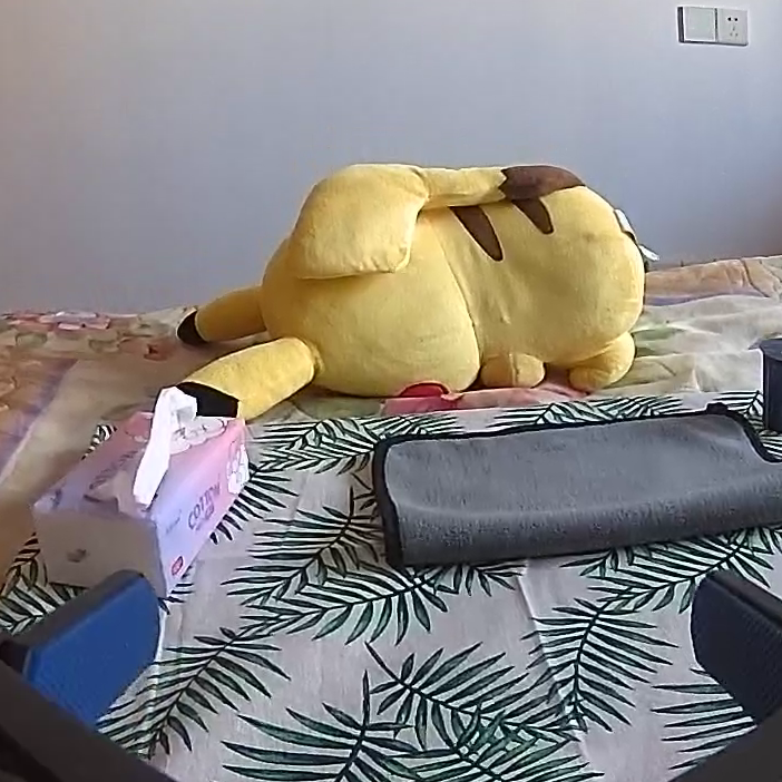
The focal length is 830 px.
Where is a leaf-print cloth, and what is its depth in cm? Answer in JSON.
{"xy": [424, 674], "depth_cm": 39.3}
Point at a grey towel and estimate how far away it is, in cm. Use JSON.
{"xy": [592, 490], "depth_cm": 54.4}
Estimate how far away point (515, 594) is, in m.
0.45
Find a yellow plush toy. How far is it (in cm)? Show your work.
Position in the image: (458, 295)
Edges: (402, 164), (418, 384)
Span in pixels = sqrt((418 - 402)**2 + (384 - 164)**2) = 221 px
Real span ~ 21.6 cm
Depth = focal length * real span / span in pixels = 830 * 21.6 / 221 = 81.1 cm
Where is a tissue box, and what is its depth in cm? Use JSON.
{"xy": [150, 518], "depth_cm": 43.9}
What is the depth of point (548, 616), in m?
0.43
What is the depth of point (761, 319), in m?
0.99
